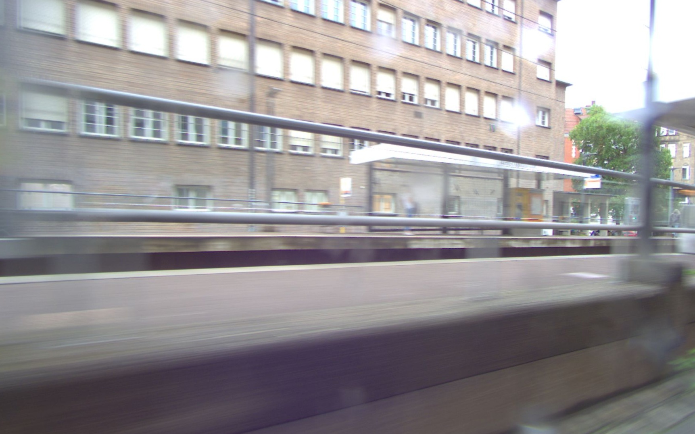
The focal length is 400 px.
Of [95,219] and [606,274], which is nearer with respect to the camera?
[95,219]

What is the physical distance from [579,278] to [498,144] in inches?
1005

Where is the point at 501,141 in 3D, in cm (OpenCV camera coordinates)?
(1051, -497, 2726)

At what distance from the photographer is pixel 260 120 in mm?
1753

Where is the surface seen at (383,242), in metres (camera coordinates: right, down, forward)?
(1.06, 0.73, 11.69)

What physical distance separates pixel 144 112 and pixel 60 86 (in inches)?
9.9

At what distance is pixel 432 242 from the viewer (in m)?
12.7

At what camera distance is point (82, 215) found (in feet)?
4.43

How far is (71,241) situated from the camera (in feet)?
4.31

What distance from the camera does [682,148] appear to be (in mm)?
61792

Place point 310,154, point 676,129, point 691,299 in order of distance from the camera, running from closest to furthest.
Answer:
point 691,299
point 676,129
point 310,154

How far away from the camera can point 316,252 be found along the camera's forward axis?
37.3 ft

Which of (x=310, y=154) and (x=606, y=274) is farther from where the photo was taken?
(x=310, y=154)

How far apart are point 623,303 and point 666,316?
27.8 inches

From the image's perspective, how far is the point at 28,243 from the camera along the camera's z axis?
1.42m

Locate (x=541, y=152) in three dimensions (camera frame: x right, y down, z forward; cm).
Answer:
(1450, -463, 2969)

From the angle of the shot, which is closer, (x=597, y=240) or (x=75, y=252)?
(x=75, y=252)

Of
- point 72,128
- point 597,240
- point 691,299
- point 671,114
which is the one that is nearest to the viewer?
point 72,128

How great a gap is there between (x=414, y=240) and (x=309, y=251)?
3342 mm

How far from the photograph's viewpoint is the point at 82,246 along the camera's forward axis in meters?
1.35

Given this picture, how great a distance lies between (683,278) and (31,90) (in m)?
5.08

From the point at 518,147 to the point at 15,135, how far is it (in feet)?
99.3

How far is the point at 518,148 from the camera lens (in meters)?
28.2
